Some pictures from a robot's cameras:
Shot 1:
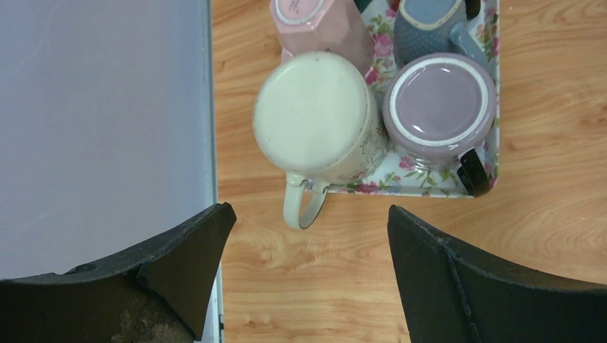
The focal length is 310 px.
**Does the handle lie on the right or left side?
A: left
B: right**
B

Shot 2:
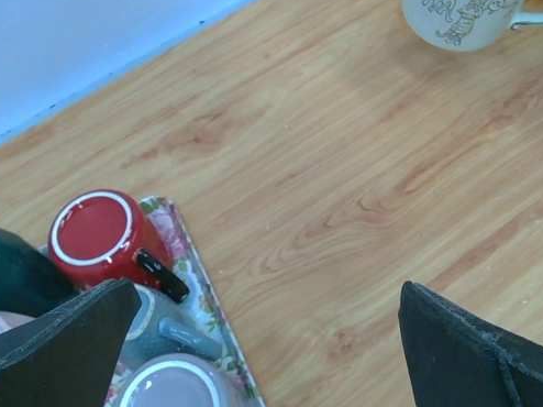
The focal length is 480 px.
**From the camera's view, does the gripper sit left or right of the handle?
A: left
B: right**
B

